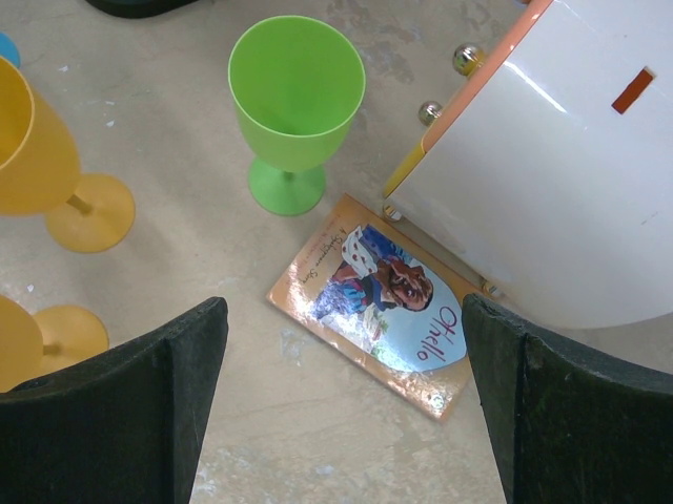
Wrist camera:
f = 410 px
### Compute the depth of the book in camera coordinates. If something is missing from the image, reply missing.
roughly 0.392 metres

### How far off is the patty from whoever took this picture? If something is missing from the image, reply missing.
missing

